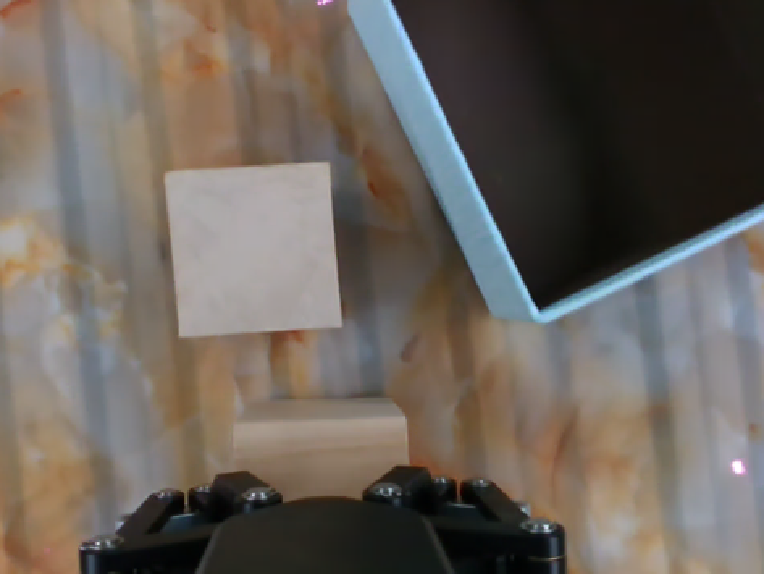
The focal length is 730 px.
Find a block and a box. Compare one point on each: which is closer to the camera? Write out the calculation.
Block: at (247, 212), depth: about 25.4 cm
Box: at (564, 112), depth: about 28.5 cm
Depths: 25.4 < 28.5
Closer: block
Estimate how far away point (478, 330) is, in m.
0.310
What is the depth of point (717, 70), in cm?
25.5
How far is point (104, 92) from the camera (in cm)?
31.5
